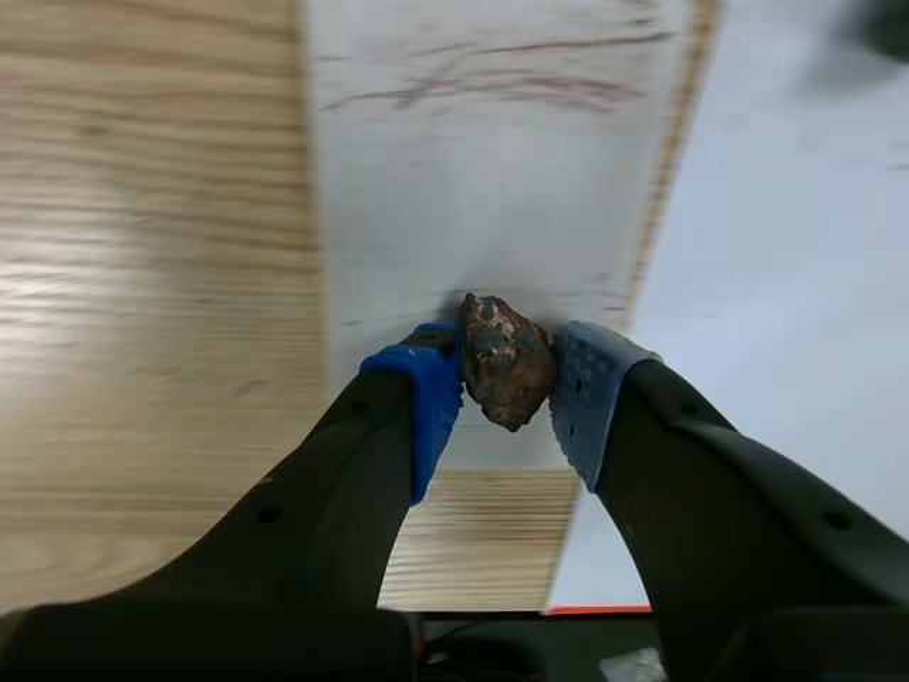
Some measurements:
- How wide is the coppery-brown mineral near (504, 367) from the gripper's point of view?
(A) 9 centimetres
(B) 4 centimetres
(C) 1 centimetre
(D) 2 centimetres
- (D)
- What's the range from the camera to the coppery-brown mineral near (504, 367)?
(A) 13 centimetres
(B) 4 centimetres
(C) 7 centimetres
- (A)
- How long would a straight line from the coppery-brown mineral near (504, 367) to the white streak plate near (469, 213) be in cm? No need to be exact.
- 4 centimetres.
- please estimate depth for the white streak plate near (469, 213)
(A) 2 centimetres
(B) 10 centimetres
(C) 5 centimetres
- (B)
